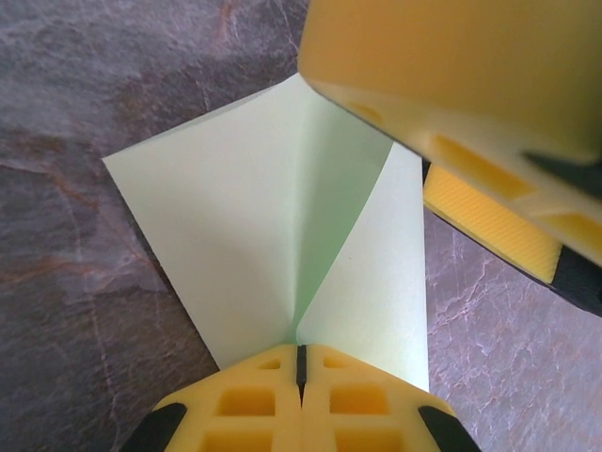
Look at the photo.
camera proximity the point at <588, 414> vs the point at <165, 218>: The point at <165, 218>.
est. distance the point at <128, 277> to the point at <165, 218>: 1.3 cm.
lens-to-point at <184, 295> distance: 7.7 cm.
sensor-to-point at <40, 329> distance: 6.3 cm.
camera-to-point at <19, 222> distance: 6.0 cm.
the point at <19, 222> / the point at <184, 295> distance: 3.2 cm.
